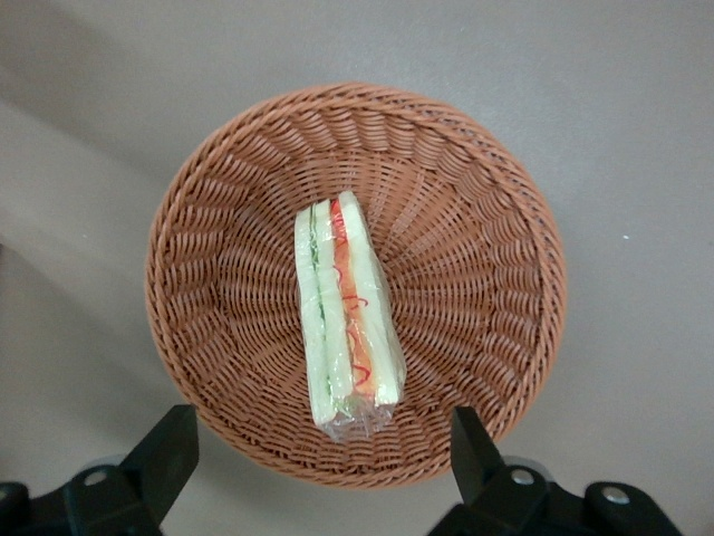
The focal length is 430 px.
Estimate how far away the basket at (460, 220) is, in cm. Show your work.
True size: about 28.6 cm
Opposite edges: (180, 389), (530, 180)
Apparent size = sqrt((530 - 180)^2 + (389 - 180)^2) = 408 px
Distance from the camera = focal length * true size / apparent size = 430 * 28.6 / 408 = 30.1 cm
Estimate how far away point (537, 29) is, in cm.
29.4
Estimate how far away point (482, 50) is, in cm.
30.0
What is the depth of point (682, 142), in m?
0.304
